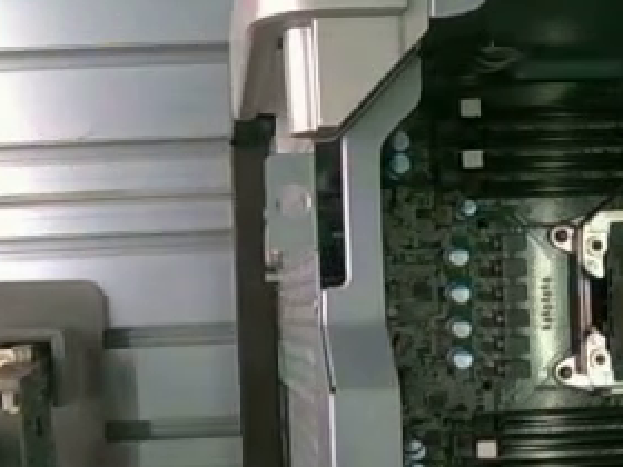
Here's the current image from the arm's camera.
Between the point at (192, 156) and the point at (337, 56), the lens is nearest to the point at (337, 56).
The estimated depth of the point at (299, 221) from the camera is 0.224 meters.
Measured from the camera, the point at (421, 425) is 0.356 meters away.
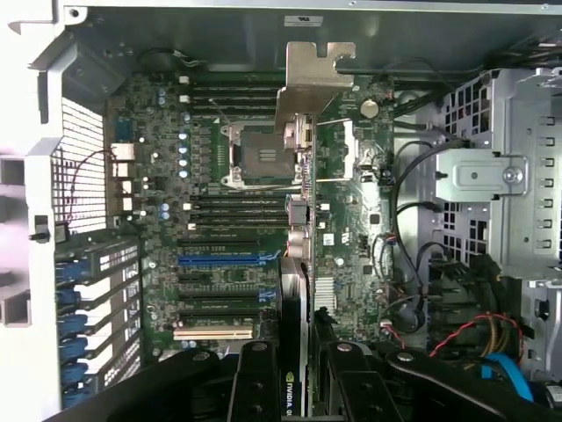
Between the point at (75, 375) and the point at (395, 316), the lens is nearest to the point at (75, 375).
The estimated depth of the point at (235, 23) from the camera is 0.263 meters.
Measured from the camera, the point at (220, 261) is 0.386 meters away.
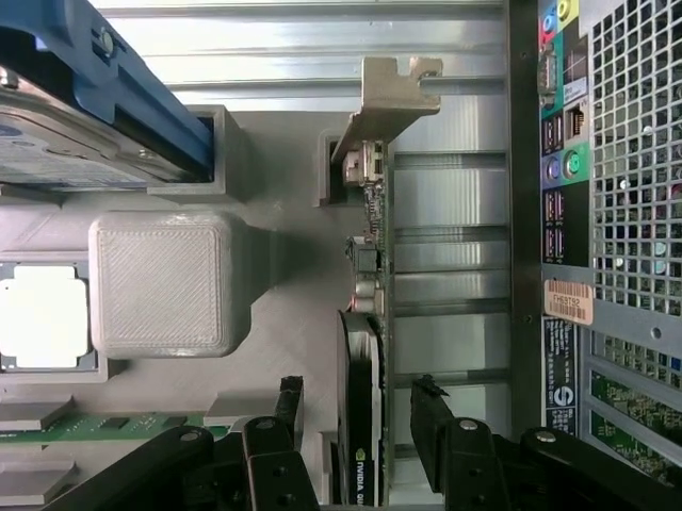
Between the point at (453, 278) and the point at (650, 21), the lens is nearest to the point at (650, 21).
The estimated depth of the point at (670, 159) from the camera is 0.133 meters.
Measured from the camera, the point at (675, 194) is 0.132 meters away.
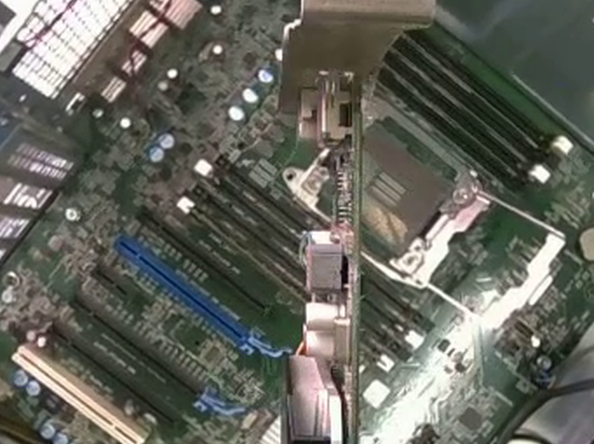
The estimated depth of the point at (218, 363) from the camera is 0.382 meters.
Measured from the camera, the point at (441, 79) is 0.391 meters away.
